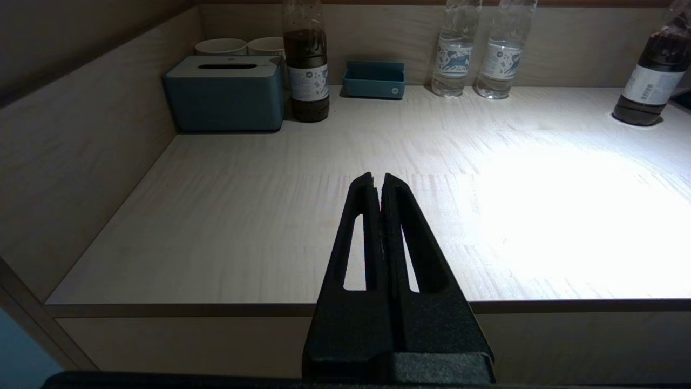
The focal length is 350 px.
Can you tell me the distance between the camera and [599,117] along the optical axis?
24.47 inches

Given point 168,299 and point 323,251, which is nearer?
point 168,299

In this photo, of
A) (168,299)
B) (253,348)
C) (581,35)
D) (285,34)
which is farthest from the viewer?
(581,35)

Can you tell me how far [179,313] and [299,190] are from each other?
19.2 cm

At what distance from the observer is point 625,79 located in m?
0.721

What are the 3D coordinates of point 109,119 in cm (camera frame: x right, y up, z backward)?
(-26.5, 9.0, -39.4)

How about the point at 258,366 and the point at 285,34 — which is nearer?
the point at 258,366

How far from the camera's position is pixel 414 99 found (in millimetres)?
673

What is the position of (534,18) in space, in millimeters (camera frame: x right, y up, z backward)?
(351, 336, -647)

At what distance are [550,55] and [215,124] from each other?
647 millimetres

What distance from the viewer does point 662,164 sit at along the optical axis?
0.502 m

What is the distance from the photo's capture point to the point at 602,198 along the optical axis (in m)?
0.436

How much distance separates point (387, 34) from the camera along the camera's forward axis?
2.173ft

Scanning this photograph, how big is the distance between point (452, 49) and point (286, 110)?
0.315m

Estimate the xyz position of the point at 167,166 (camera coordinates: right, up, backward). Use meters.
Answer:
(-0.244, 0.045, -0.482)

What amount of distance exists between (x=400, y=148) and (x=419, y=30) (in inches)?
11.12

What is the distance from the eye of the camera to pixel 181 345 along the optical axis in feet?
1.150

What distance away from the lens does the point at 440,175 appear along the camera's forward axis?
0.470 meters

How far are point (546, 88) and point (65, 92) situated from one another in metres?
0.792

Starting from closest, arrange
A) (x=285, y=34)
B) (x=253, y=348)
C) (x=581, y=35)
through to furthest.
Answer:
(x=253, y=348), (x=285, y=34), (x=581, y=35)

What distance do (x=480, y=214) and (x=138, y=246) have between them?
0.378 metres

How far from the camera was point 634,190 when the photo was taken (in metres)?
0.452

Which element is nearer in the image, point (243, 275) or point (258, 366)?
point (243, 275)
